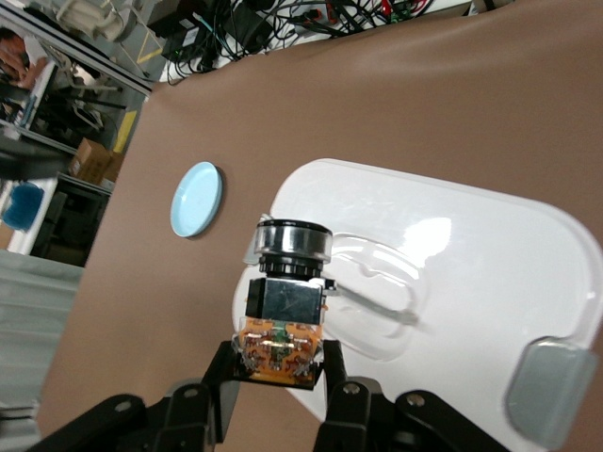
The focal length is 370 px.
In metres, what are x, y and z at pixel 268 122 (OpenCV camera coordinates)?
(-0.075, -0.221, 0.768)

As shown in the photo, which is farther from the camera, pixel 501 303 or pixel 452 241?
pixel 452 241

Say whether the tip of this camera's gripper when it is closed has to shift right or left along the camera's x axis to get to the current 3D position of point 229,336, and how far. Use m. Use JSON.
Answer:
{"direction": "left", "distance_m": 0.125}

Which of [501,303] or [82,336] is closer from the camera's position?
[501,303]

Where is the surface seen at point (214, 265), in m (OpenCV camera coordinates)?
(-0.185, 0.078, 0.756)

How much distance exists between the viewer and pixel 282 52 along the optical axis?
2.648ft

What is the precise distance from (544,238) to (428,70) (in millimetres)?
375

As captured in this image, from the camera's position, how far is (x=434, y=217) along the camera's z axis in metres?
0.309

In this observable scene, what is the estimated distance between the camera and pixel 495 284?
26.5cm

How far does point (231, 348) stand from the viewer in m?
0.151

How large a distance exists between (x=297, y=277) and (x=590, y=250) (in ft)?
0.681

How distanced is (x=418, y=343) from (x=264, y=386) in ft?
1.182

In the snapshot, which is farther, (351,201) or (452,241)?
(351,201)

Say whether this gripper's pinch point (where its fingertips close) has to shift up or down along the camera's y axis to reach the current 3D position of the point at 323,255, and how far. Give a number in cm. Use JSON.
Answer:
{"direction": "up", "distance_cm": 4.8}

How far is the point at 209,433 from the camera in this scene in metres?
0.105

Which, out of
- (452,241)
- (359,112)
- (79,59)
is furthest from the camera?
(79,59)

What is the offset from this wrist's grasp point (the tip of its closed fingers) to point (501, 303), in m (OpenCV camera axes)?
(0.152, -0.005, 0.094)

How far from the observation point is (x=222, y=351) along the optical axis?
0.149 m

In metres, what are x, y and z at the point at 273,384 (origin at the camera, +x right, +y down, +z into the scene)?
(-0.012, 0.064, 0.147)

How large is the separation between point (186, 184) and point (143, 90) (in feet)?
2.097

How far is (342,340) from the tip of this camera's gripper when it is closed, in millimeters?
185

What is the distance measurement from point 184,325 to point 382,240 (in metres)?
0.575

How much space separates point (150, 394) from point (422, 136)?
0.749 m

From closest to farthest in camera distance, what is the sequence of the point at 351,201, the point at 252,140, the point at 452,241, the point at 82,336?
the point at 452,241
the point at 351,201
the point at 252,140
the point at 82,336

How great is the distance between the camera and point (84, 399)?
38.60 inches

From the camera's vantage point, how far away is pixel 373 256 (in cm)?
33.9

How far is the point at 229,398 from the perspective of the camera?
0.141m
